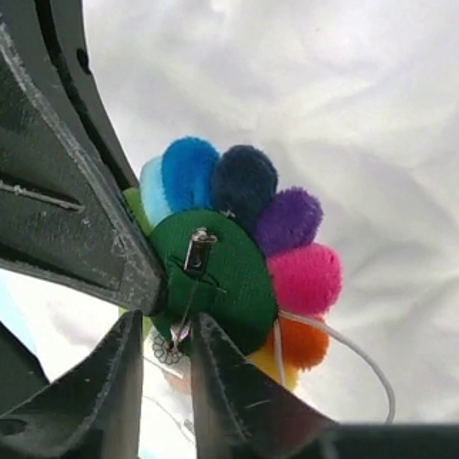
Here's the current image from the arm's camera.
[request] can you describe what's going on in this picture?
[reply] a black gripper is at a plush, flower-like item with rainbow petals and a green fabric back. there's a small metal clip on the back and a thin white cord nearby. the background is a pale, wrinkled surface.
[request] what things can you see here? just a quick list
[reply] black gripper, colorful plush flower, metal clip, white cord, white crinkled surface
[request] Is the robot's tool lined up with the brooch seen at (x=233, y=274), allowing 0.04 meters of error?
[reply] yes
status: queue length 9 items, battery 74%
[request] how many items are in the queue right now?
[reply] 9 items
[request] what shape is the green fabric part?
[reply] it's roughly round, like a disc.
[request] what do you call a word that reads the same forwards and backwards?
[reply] a palindrome
